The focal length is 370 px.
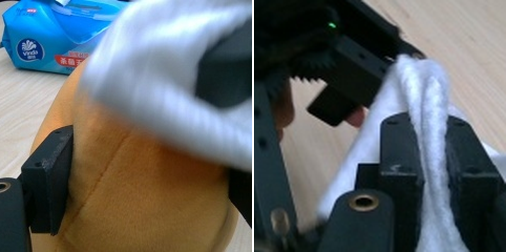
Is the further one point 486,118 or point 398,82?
point 486,118

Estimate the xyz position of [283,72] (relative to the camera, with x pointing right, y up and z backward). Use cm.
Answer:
(-3.4, 1.9, -13.3)

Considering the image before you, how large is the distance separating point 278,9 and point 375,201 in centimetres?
7.0

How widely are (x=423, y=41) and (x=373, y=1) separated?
0.301 feet

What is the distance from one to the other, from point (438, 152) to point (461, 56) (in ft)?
1.05

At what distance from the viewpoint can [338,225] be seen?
6.2cm

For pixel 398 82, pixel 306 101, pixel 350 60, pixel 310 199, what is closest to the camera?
pixel 398 82

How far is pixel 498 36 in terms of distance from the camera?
0.44 metres

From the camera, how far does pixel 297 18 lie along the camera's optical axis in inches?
5.06

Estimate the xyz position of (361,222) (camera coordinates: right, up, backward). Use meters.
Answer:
(-0.003, -0.016, -0.062)

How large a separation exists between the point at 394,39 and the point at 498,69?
0.852 ft

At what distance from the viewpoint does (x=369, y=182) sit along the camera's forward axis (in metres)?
0.08

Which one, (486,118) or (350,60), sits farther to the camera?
(486,118)

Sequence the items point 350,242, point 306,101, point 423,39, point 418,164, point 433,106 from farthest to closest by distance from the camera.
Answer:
1. point 423,39
2. point 306,101
3. point 433,106
4. point 418,164
5. point 350,242

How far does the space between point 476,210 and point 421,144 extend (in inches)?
0.99

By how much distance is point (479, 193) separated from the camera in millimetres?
75

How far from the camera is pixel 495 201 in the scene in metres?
0.07

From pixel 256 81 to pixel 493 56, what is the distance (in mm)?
336

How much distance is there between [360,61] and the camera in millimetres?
149

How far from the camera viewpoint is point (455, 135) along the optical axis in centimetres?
9.1

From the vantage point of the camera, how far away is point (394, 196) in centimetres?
7.5

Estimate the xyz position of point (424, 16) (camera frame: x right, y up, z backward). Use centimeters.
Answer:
(5.5, 13.2, -44.1)

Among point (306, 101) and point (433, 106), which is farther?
point (306, 101)
